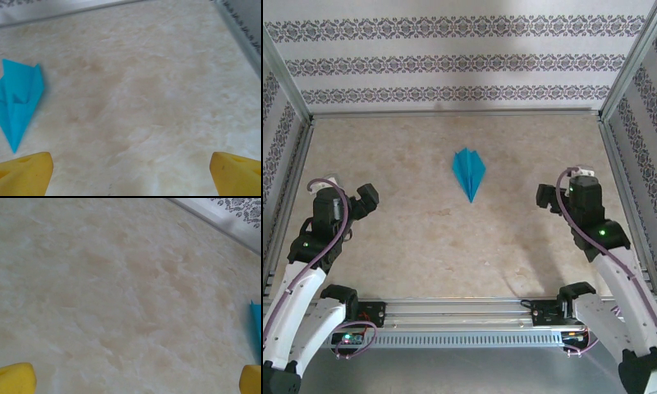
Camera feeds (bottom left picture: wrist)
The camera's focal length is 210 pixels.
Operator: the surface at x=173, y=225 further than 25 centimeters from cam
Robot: yes
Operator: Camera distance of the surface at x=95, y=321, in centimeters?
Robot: 30 centimeters
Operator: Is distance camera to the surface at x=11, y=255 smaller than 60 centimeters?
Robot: yes
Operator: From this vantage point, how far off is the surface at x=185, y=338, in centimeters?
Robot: 34 centimeters
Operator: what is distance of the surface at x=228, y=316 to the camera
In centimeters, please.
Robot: 40 centimeters
